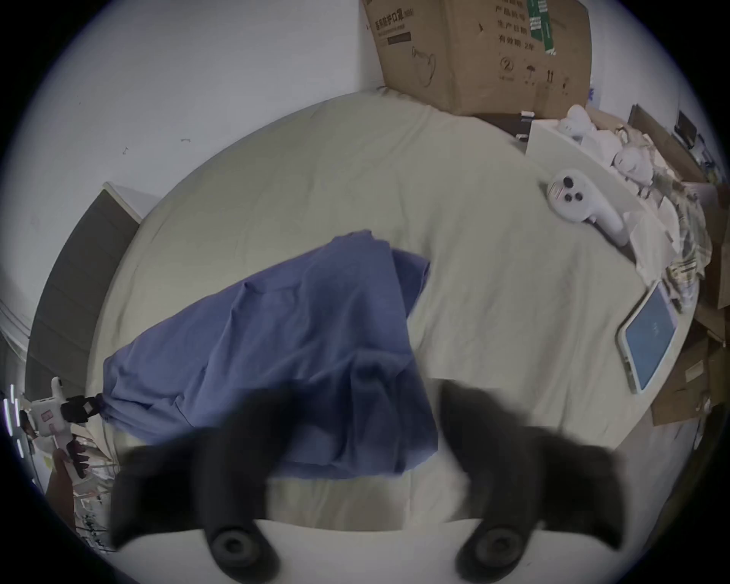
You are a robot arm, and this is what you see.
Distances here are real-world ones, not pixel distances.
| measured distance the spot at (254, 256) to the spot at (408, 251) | 18.2 centimetres |
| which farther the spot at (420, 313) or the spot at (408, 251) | the spot at (408, 251) |
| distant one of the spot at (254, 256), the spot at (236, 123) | the spot at (236, 123) |
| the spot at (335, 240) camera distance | 21.4 centimetres |
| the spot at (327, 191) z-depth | 27.1 centimetres |
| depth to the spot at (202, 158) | 71.9 centimetres |
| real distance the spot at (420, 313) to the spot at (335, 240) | 11.2 centimetres |
